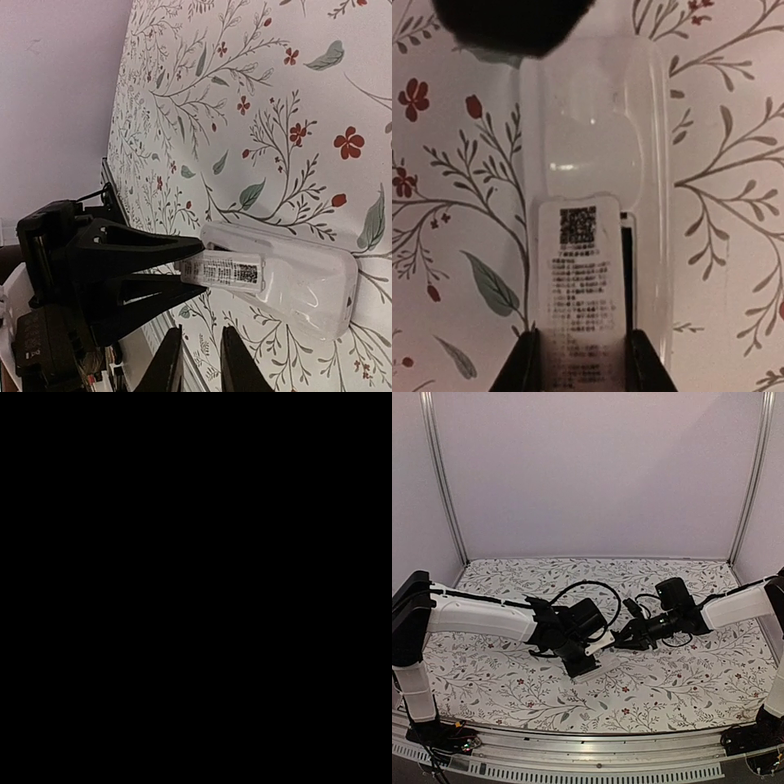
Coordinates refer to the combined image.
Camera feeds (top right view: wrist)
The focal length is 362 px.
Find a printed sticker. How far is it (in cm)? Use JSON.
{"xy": [580, 284], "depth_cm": 9.4}
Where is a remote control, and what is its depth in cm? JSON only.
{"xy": [583, 305], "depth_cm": 9.1}
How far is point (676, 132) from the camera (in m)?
0.123
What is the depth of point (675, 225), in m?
0.125
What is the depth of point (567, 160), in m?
0.108
